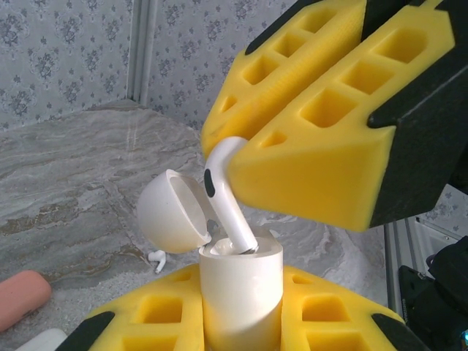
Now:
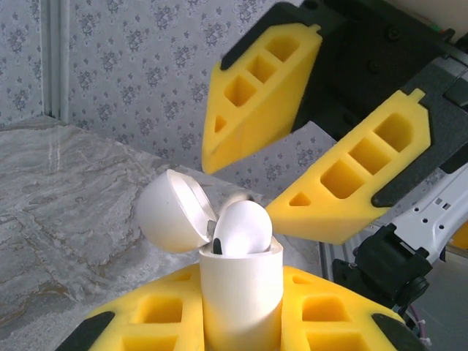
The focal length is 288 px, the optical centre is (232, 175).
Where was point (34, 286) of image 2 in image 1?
[116, 246]
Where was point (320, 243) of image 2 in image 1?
[386, 247]
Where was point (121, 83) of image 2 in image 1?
[197, 71]
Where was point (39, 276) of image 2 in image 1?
[121, 239]
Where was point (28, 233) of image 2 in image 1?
[113, 201]
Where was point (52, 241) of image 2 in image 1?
[131, 210]
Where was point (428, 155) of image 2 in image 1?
moved
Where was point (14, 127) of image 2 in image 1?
[103, 108]
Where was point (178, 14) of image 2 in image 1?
[258, 4]
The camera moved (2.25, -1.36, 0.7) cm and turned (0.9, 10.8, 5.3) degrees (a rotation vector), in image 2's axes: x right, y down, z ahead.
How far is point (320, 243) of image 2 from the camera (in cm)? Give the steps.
Match in image 1: (386, 247)
Lens distortion: small
Corrected for the turn = (386, 247) rotated by (-0.9, -10.8, -5.3) degrees = (328, 235)
Shift in x = 328 - 320 = 8 px, too small to triangulate
Estimated depth ≈ 58.5 cm
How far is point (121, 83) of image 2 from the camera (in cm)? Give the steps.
Match in image 1: (197, 71)
Lens distortion: small
Corrected for the turn = (197, 71) rotated by (-0.9, -10.8, -5.3) degrees = (131, 78)
Shift in x = 131 - 121 = 10 px
Pixels from centre = 131 - 232 = -101 px
Depth = (focal length · move right - pixels from centre · move ahead) / shift = (288 · 2.25 - (-101) · 0.7) / 10 = (648 - (-70.7)) / 10 = 718.7 / 10 = 71.9 cm
